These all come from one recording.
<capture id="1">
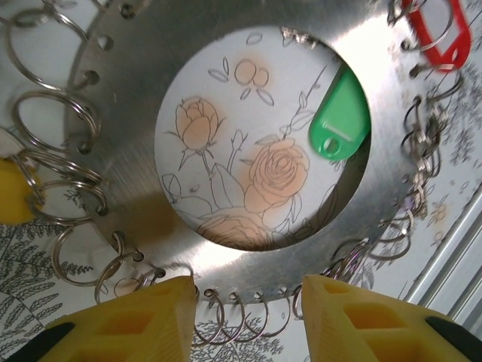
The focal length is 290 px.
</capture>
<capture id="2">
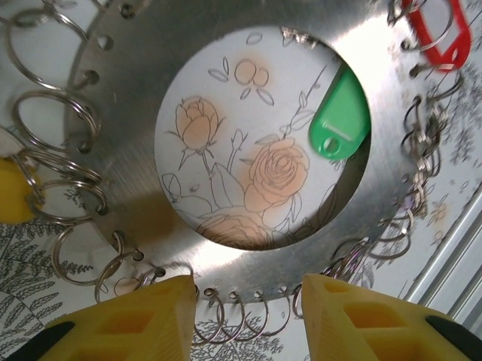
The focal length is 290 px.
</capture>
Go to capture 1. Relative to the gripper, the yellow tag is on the left.
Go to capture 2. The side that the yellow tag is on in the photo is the left.
